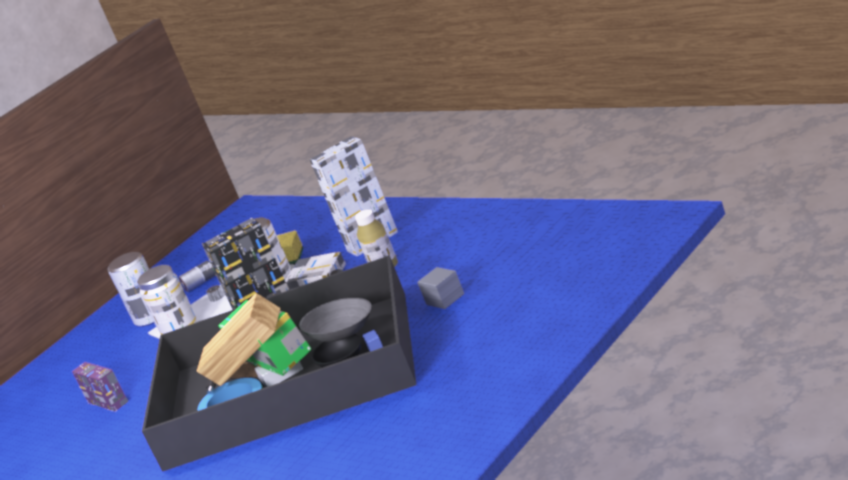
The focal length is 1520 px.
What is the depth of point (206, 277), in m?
2.792
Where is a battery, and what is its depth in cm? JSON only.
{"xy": [197, 276], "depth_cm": 278.3}
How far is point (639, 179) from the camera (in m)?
4.400
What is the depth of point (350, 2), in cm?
542.7
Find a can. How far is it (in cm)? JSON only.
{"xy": [129, 286], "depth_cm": 268.4}
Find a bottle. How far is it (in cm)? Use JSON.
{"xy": [373, 238], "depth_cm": 255.5}
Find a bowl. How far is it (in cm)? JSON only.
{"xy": [336, 351], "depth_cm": 236.7}
